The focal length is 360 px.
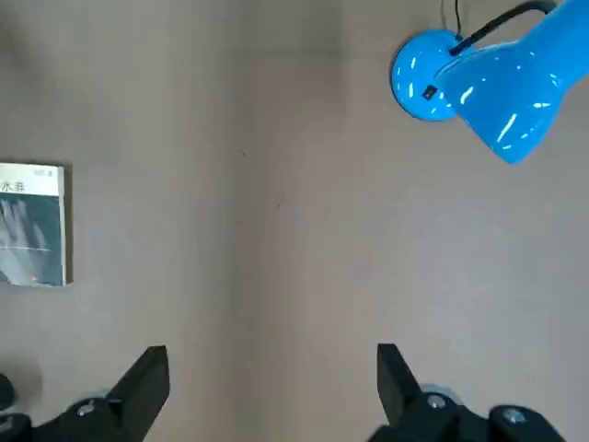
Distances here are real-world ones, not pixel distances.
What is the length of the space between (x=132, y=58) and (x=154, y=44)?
0.042m

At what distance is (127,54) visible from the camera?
0.580 meters

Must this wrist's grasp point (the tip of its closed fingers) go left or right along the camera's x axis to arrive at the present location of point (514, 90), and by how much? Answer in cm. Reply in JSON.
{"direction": "right", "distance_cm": 17.1}

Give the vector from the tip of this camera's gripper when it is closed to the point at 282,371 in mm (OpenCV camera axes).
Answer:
(-16, 216, 489)

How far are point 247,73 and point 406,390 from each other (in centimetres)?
57.0

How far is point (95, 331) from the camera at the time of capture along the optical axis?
2.105 feet

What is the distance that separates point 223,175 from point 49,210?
300 millimetres

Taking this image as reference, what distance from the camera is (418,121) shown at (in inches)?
23.06

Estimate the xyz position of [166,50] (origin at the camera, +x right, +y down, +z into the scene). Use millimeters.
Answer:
(-212, -282, 578)

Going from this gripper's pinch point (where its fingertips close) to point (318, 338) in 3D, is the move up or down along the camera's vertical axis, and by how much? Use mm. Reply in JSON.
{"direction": "down", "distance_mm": 152}

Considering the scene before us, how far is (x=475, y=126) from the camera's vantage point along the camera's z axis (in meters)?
0.269

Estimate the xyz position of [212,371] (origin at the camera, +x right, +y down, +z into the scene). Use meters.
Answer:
(-0.152, 0.272, 0.647)

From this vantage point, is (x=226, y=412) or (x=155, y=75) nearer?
(x=155, y=75)

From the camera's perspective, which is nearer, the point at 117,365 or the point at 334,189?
the point at 334,189

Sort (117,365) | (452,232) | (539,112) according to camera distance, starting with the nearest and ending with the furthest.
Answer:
(539,112) → (452,232) → (117,365)

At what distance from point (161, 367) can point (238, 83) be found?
53.3cm

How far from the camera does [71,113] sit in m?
0.593

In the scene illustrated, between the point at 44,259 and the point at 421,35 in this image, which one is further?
the point at 44,259

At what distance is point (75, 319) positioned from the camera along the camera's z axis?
64.0 cm

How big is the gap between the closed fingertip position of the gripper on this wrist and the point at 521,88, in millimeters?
256

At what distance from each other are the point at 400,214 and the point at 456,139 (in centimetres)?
15.2

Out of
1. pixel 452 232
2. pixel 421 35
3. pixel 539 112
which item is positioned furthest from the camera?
pixel 452 232

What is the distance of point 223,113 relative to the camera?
23.20 inches

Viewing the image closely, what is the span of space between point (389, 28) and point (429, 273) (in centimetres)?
41.3

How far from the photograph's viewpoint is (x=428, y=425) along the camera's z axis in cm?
8.6

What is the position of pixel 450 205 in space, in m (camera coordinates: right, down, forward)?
(0.263, -0.028, 0.603)

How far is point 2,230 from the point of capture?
606 mm
